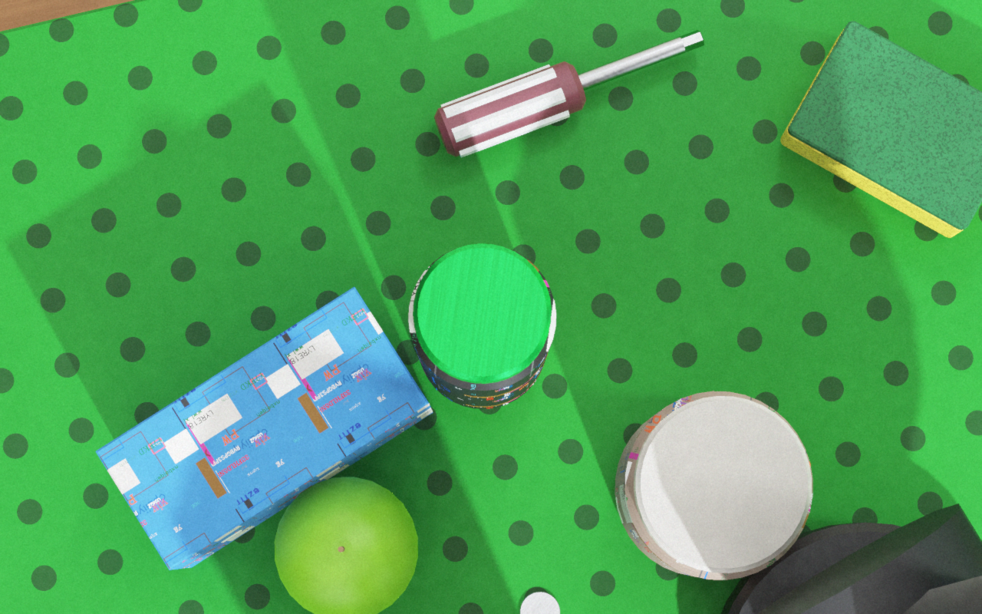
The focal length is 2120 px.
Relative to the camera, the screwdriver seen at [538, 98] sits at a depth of 989 millimeters.
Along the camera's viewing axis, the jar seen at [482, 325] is 849 millimeters out.
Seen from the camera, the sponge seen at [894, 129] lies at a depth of 981 millimeters.
